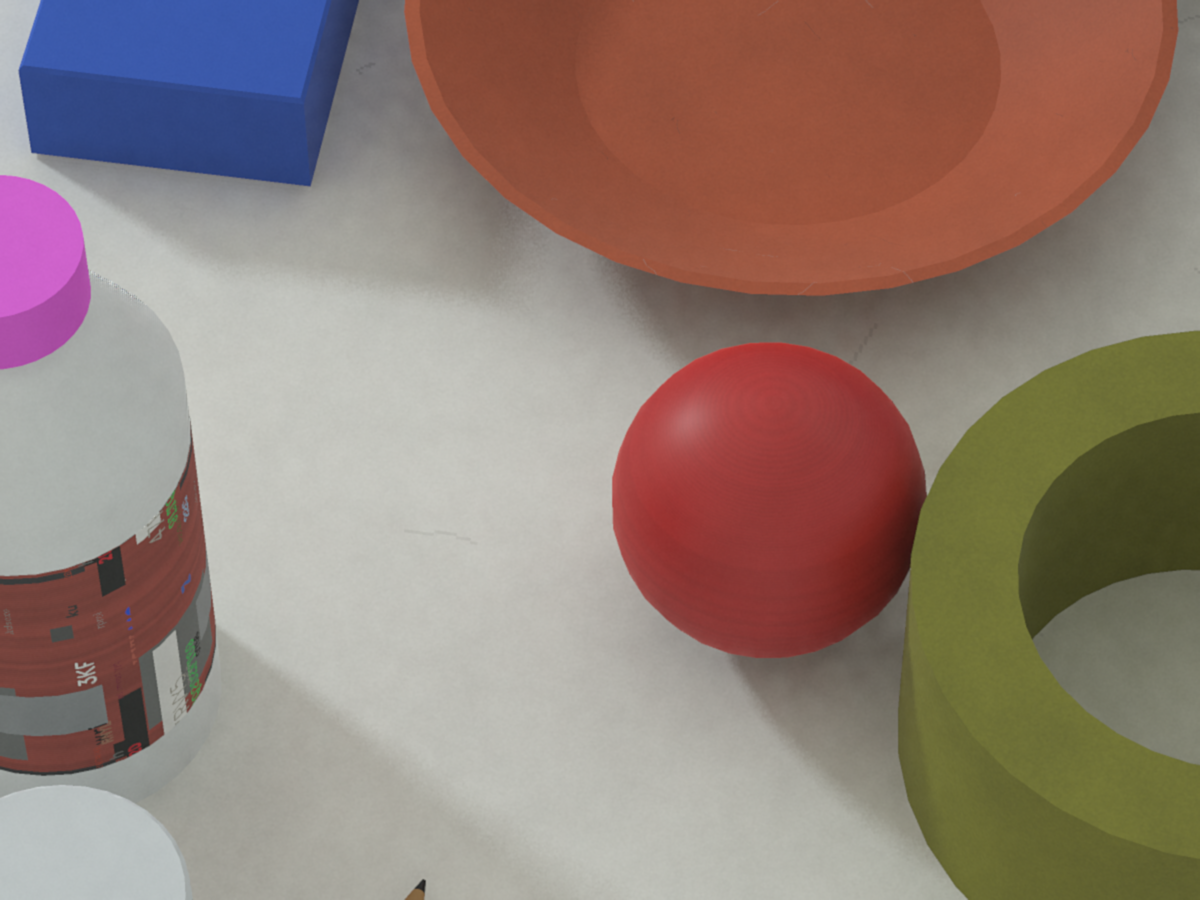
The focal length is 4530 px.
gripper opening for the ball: 2 in.
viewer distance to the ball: 31 in.
